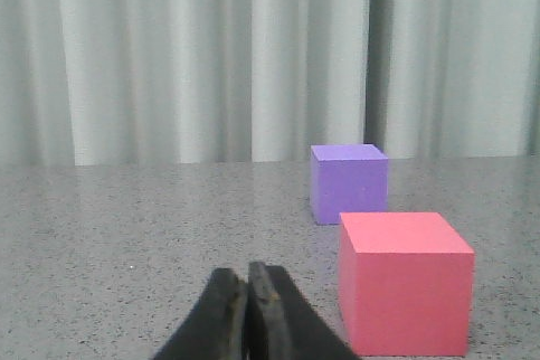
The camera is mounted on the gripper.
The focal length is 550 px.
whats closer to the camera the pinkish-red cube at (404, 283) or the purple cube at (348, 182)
The pinkish-red cube.
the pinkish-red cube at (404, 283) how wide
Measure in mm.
76 millimetres.
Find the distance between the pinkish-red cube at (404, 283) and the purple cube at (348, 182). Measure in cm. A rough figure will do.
20 centimetres.
